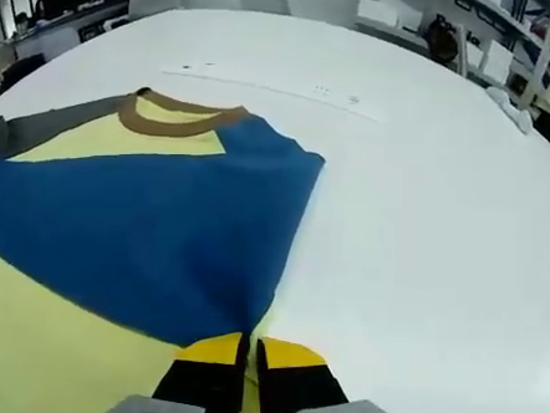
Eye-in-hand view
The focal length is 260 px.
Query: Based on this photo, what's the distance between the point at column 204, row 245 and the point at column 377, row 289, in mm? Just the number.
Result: 106
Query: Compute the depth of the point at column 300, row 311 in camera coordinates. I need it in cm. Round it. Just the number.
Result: 13
